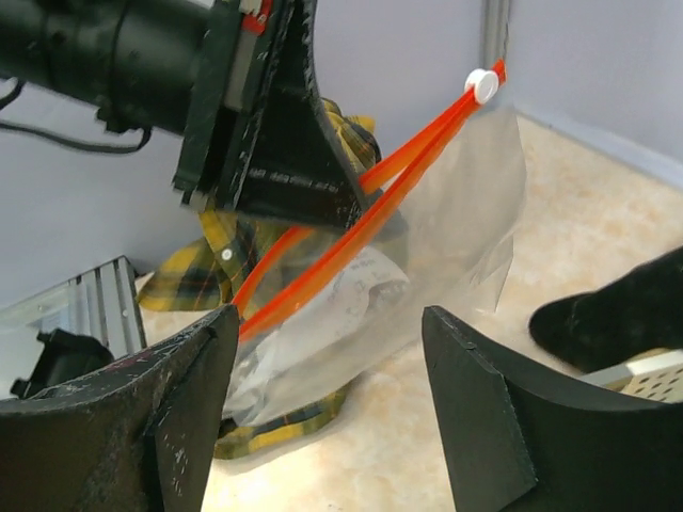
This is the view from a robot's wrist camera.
Can you measure the spot at pixel <111, 81> to the spot at pixel <361, 394>? Give it in metres. Round it.
Answer:
Approximately 0.36 m.
Which of the spot at pixel <164, 65> and the spot at pixel <361, 394> is at the greater distance from the camera?
Answer:
The spot at pixel <361, 394>.
Farther one, the spot at pixel <219, 175> or the spot at pixel <223, 34>?
Answer:
The spot at pixel <219, 175> is further away.
What's the distance from my viewpoint to the spot at pixel <111, 81>? Give it in metres. Round it.
Answer:
Somewhere near 0.16 m.
Please report the distance between the lens and the spot at pixel <608, 166>. Give it in metres. Round it.
Answer:
Roughly 0.61 m from the viewpoint.
From the camera, how far is the spot at pixel <282, 44>? Give it in metres. Round it.
Answer:
It's about 0.16 m away.
Tell me how far it is between the spot at pixel <608, 166> and the spot at pixel <164, 65>. Give it in metres. Round it.
Answer:
About 0.64 m, straight-line.
